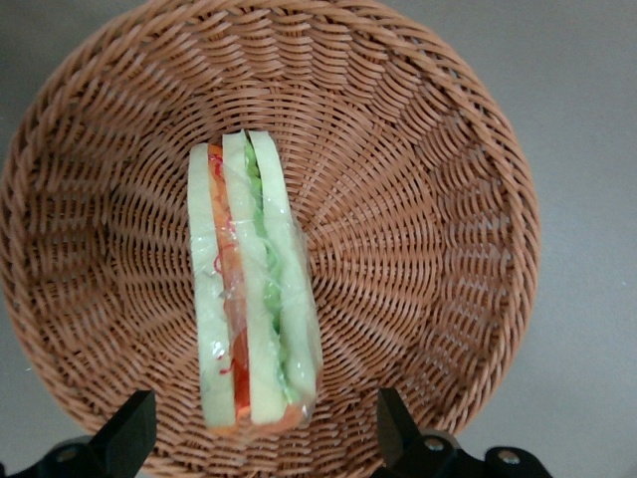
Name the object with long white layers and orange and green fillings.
A wrapped sandwich
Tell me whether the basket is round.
Yes, the basket is round.
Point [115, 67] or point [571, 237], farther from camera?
Point [571, 237].
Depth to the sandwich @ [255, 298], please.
16 cm.
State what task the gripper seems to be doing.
Picking up or placing a sandwich in a basket
